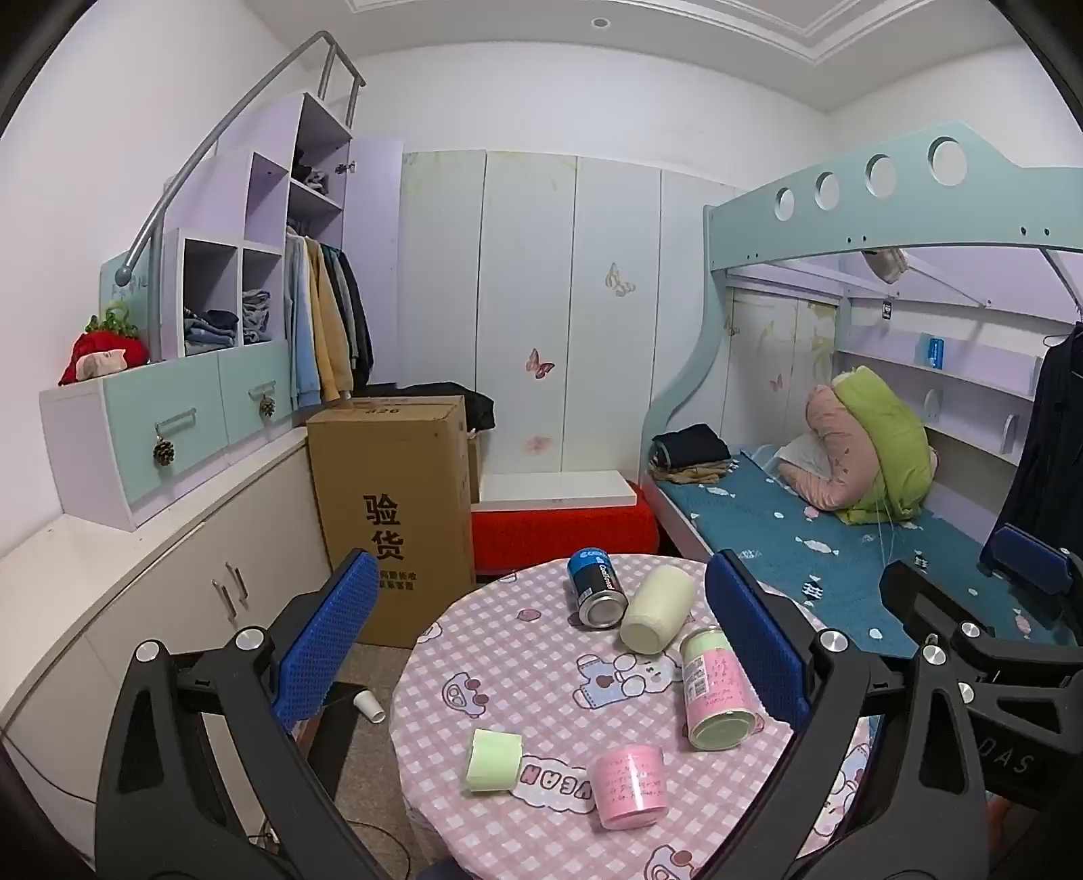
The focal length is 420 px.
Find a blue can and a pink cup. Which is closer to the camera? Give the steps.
Blue can: at (600, 597), depth ≈ 48.1 cm
Pink cup: at (626, 777), depth ≈ 24.0 cm
Comparison: 24.0 < 48.1
Answer: pink cup
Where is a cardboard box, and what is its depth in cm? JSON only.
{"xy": [389, 459], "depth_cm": 107.9}
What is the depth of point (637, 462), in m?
1.926
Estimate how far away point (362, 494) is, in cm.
110.5
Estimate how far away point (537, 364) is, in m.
1.765
